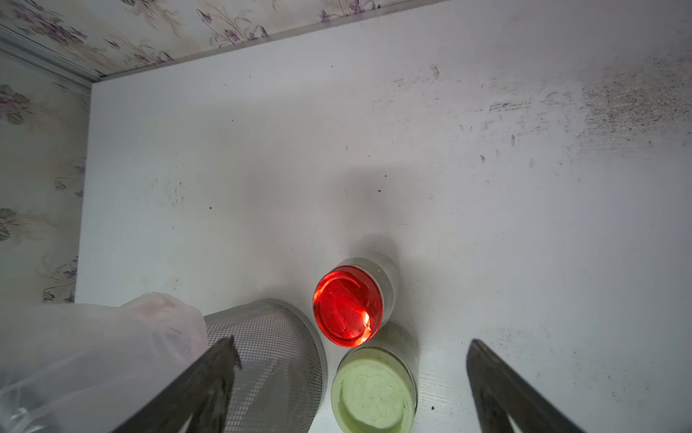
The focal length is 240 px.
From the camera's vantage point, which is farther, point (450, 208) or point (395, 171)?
point (395, 171)

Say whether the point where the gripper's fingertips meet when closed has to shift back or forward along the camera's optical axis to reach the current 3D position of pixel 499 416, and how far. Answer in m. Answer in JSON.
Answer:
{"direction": "back", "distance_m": 0.018}

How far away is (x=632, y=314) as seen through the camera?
0.261 m

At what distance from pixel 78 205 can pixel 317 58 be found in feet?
2.142

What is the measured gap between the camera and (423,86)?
1.125ft

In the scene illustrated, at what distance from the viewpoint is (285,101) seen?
40.7 centimetres

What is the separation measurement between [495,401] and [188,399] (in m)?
0.094

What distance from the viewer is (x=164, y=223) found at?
0.468 meters

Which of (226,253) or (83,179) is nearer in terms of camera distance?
(226,253)

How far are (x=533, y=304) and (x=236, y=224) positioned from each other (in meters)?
0.441

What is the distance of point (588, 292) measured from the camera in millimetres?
273

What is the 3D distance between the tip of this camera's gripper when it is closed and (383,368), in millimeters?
156

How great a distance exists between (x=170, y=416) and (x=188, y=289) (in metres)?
0.453

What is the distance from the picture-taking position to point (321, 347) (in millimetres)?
354

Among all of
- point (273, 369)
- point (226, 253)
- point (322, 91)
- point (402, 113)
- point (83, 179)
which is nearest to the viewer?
point (273, 369)

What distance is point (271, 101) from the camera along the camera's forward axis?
0.415 metres

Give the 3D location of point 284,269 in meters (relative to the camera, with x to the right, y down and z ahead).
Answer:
(-0.101, 0.080, 0.385)

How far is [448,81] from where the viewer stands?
1.095 feet

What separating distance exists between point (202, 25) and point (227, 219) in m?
0.338

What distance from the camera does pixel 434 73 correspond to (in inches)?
13.38

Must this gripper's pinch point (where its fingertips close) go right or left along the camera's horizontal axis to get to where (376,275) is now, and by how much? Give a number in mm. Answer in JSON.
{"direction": "right", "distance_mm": 25}

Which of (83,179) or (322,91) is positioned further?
(83,179)

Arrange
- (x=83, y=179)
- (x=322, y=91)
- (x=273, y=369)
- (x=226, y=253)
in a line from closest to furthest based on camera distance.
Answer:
(x=273, y=369), (x=322, y=91), (x=226, y=253), (x=83, y=179)

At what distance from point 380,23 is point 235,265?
0.428m

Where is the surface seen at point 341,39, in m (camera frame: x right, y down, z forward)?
(-0.011, -0.260, 0.385)

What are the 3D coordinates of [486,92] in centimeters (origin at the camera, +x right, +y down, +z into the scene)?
(18.1, -15.0, 31.9)

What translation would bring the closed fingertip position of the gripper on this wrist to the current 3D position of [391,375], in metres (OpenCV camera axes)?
(0.039, 0.087, 0.128)
